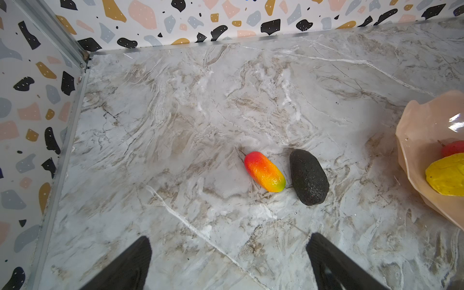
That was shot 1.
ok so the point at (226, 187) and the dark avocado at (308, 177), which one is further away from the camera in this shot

the point at (226, 187)

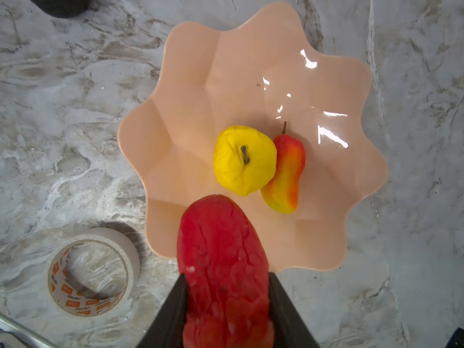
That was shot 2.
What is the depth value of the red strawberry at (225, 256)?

8.2 centimeters

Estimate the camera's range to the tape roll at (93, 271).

23.0 centimeters

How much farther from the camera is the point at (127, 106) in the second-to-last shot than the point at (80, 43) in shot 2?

15.1 centimeters

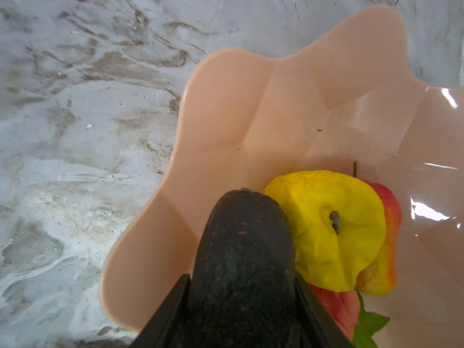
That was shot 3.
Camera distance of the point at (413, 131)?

13.4 centimeters

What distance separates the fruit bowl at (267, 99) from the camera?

11.2 centimeters

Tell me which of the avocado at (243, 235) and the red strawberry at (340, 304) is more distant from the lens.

the red strawberry

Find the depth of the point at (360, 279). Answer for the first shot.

6.2 centimeters

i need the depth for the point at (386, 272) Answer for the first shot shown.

25.1 centimeters

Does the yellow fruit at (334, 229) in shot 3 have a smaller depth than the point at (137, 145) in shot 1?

yes

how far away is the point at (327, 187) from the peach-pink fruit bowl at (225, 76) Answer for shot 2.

16.4 centimeters

